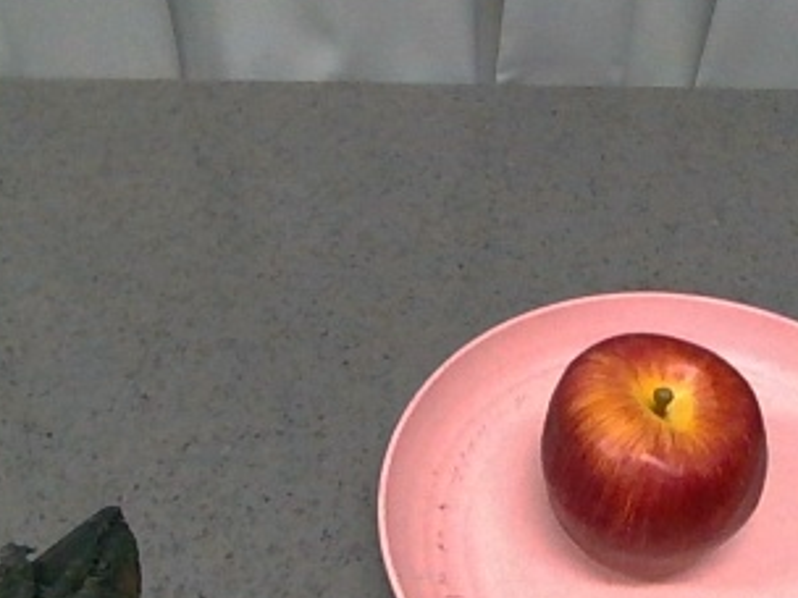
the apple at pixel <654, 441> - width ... 7.5 cm
